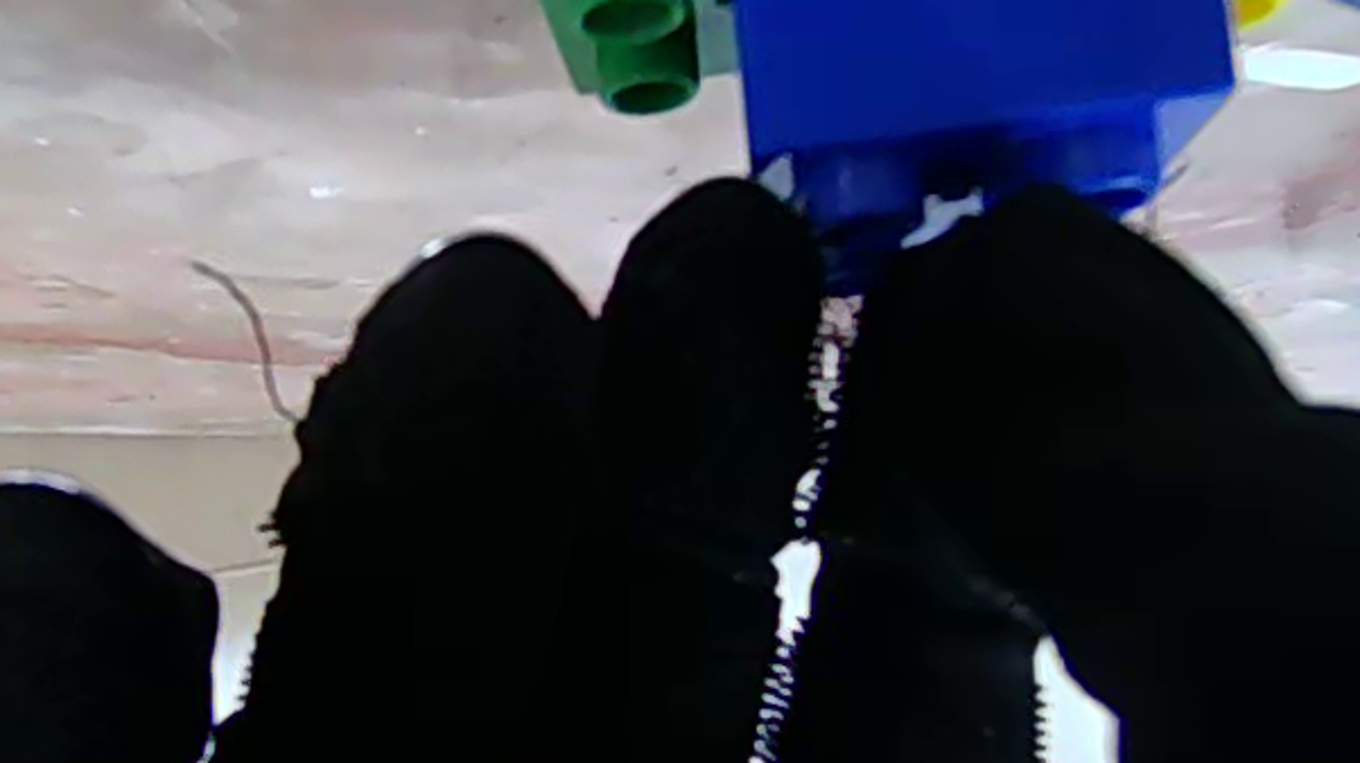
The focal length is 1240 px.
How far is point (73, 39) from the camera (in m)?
0.147
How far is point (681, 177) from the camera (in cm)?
20.3
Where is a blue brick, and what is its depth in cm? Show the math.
Position in the image: (983, 23)
Edges: (747, 101), (1226, 20)
Size in pixels = sqrt((1226 - 747)**2 + (101 - 20)**2) = 486 px
Actual size ~ 3.4 cm
Depth = focal length * actual size / size in pixels = 1240 * 3.4 / 486 = 8.7 cm
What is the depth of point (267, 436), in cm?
43.8
